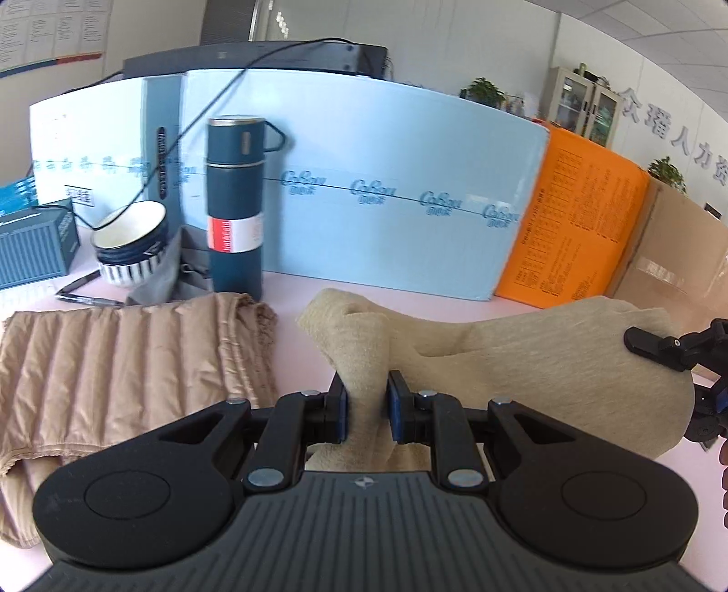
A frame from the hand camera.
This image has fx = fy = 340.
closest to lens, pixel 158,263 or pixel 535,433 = Pixel 535,433.
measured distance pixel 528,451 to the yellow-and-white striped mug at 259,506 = Not found.
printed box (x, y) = 569,227
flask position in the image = 235,207
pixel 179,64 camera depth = 38 cm.
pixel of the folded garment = 132,364
